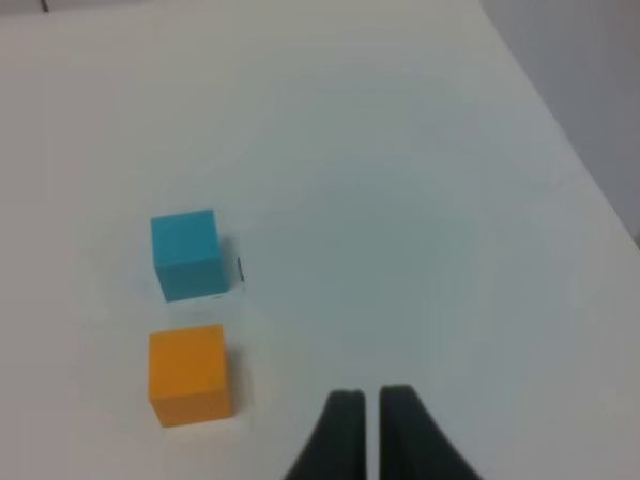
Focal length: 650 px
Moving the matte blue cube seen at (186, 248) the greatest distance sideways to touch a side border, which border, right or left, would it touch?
Right.

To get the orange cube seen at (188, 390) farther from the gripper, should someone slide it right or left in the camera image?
Left.

